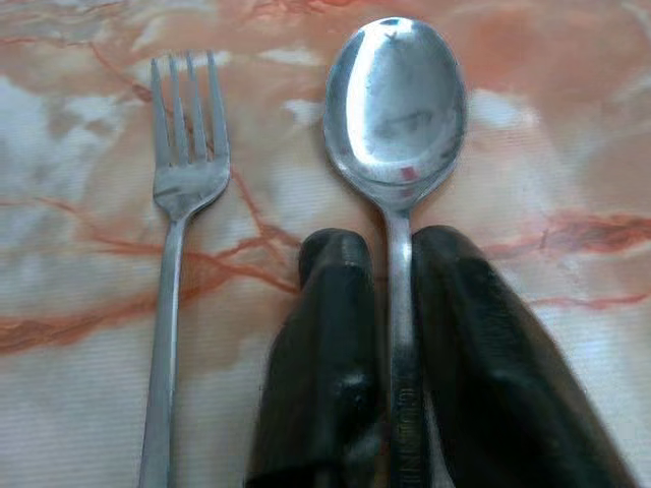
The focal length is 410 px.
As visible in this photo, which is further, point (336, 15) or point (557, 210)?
point (336, 15)

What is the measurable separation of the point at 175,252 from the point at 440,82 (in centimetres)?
9.6

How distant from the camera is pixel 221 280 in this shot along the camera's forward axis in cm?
11.1

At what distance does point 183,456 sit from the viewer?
0.294 feet

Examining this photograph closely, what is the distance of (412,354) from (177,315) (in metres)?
0.06

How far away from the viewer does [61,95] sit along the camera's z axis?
0.15m

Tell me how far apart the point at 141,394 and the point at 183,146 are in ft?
0.24

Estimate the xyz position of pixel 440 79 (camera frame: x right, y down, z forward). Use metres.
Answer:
(0.037, -0.051, 0.130)

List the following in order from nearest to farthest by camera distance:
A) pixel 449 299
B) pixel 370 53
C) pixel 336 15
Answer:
pixel 449 299, pixel 370 53, pixel 336 15

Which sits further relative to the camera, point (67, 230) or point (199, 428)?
point (67, 230)

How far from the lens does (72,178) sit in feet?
0.44

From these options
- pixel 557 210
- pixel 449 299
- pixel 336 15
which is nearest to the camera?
pixel 449 299

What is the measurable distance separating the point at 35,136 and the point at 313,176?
103 millimetres

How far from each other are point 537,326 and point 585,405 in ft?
0.05

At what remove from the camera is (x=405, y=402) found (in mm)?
84

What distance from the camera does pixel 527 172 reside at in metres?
0.12

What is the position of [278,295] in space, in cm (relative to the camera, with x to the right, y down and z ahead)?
(-1.2, 1.4, 10.7)

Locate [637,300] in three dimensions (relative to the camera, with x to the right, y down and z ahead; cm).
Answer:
(7.6, 1.4, 10.0)

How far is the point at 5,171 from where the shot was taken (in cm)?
13.8

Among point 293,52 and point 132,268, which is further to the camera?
point 293,52

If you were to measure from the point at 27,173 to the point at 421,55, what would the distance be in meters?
0.14

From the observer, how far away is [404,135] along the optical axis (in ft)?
0.41

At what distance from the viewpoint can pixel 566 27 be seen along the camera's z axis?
148 mm
